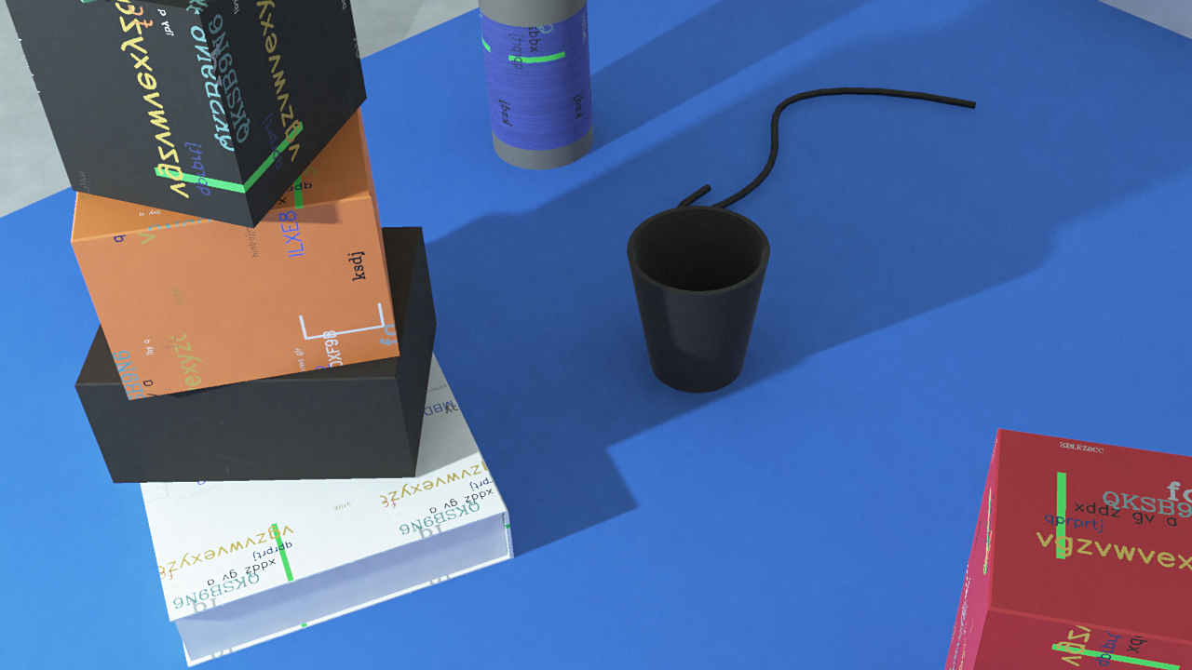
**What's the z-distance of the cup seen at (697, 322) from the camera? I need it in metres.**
~0.694 metres

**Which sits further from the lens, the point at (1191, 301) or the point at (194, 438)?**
The point at (1191, 301)

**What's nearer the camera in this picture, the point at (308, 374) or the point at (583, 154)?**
The point at (308, 374)

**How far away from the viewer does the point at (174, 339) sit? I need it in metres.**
~0.589 metres

